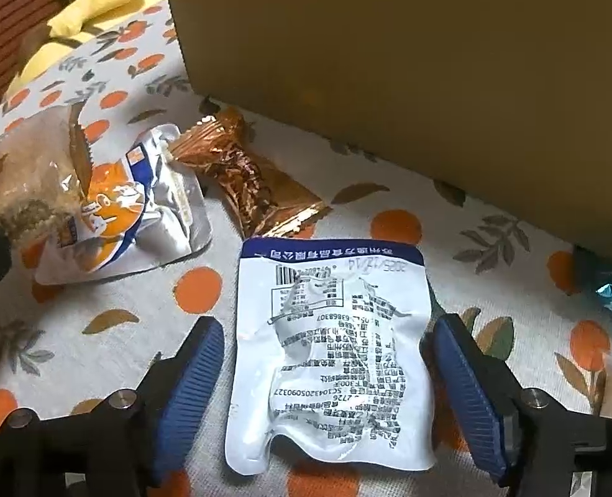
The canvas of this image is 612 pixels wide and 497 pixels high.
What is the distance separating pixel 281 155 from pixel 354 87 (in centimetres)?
4.8

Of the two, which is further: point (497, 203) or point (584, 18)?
point (497, 203)

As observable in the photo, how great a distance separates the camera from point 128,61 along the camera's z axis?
9.80 inches

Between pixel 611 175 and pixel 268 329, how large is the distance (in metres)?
0.13

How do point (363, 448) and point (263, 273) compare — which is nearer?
point (363, 448)

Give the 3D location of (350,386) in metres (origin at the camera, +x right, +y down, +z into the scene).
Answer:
(0.012, 0.038, 0.101)

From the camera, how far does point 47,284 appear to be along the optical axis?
13.9 centimetres

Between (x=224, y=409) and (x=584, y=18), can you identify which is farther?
(x=224, y=409)

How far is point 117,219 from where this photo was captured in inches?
5.71

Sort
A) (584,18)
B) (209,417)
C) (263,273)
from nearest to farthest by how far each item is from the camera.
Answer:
1. (584,18)
2. (209,417)
3. (263,273)

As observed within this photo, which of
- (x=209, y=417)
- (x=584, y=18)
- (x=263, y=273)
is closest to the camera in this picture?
(x=584, y=18)

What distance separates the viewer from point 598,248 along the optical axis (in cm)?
12.8

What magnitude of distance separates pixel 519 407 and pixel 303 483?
0.07m

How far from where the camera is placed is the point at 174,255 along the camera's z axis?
0.14m

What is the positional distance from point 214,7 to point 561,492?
8.03 inches

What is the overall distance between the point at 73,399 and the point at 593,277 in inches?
8.09

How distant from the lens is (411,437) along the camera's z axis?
0.312ft

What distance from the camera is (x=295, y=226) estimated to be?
0.15 m

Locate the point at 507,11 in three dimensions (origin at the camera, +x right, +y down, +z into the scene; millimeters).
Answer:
(58, -69, 85)

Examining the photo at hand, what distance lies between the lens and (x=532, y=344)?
11.6 cm

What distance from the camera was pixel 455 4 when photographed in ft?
0.30

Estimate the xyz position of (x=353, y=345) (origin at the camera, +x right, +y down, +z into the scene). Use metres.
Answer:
(0.013, 0.028, 0.108)

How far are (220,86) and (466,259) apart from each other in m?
0.15
